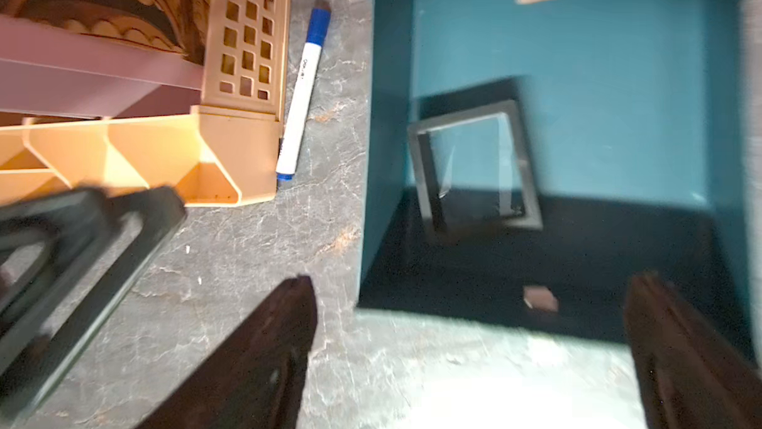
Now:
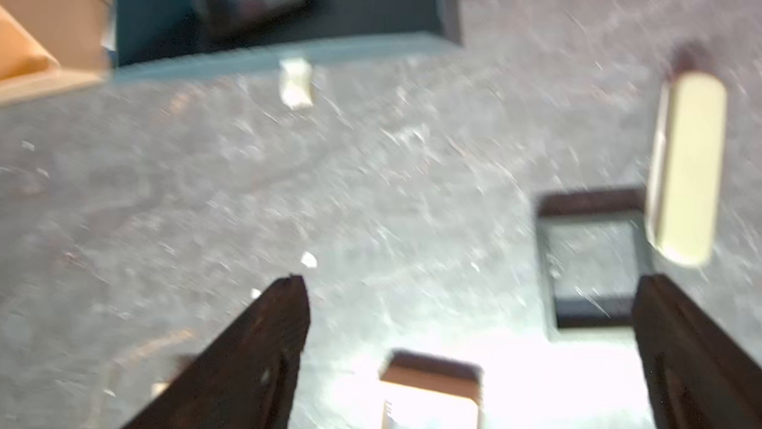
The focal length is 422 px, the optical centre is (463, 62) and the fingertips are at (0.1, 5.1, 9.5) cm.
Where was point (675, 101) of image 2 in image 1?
out of view
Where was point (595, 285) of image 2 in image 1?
out of view
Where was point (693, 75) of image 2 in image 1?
out of view
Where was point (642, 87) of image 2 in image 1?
out of view
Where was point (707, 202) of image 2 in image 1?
out of view
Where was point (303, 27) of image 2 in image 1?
[531, 244]
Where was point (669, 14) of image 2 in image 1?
out of view
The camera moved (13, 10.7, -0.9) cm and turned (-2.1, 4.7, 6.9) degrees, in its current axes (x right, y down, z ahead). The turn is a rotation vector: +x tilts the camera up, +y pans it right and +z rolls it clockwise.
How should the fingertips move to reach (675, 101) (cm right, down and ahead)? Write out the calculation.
In image 1: out of view, so can't triangulate
Depth by eye ≈ 25.5 cm
Right of the camera ≈ 12.8 cm
Down from the camera ≈ 2.2 cm
From the fingertips = (right, down, depth) − fingertips = (12.8, 2.2, 25.5) − (0.1, 5.1, 9.5) = (12.7, -2.9, 16.0) cm
Between the fingers? no
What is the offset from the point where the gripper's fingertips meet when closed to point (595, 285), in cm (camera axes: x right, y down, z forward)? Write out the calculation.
In image 1: out of view, so can't triangulate
Depth by eye ≈ 28.2 cm
Right of the camera ≈ 8.8 cm
Down from the camera ≈ 13.9 cm
From the fingertips = (right, down, depth) − fingertips = (8.8, 13.9, 28.2) − (0.1, 5.1, 9.5) = (8.7, 8.8, 18.7) cm
Between the fingers? no
